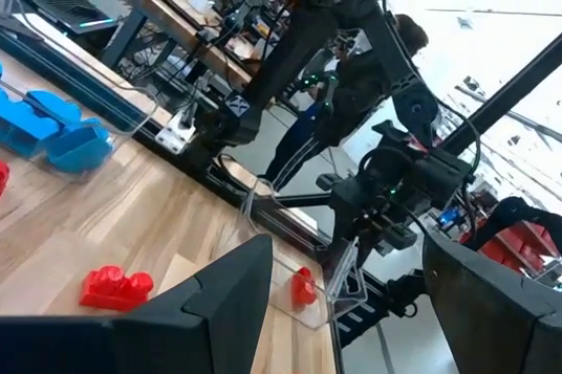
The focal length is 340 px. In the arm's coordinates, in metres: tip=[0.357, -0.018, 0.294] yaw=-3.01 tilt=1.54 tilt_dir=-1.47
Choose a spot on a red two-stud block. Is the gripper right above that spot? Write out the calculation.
Red two-stud block: pixel (115, 292)
Going straight down, the gripper lands: below the picture
Error right in the picture: about -0.053 m
Error up in the picture: about 0.199 m
Picture right, in the arm's axes = (cos(yaw), sin(yaw)) = (cos(-3.01), sin(-3.01)) = (-0.991, -0.131)
Picture up, in the arm's axes = (-sin(yaw), cos(yaw)) = (0.131, -0.991)
Move = error right * picture right + error up * picture up = -0.053 * (-0.991, -0.131) + 0.199 * (0.131, -0.991) = (0.079, -0.190) m
New position = tip + move = (0.357, -0.018) + (0.079, -0.190) = (0.436, -0.208) m
Distance to move = sqrt(0.079^2 + (-0.190)^2) = 0.206 m
Lined up (within 0.02 m)? 0.206 >= 0.02, so no
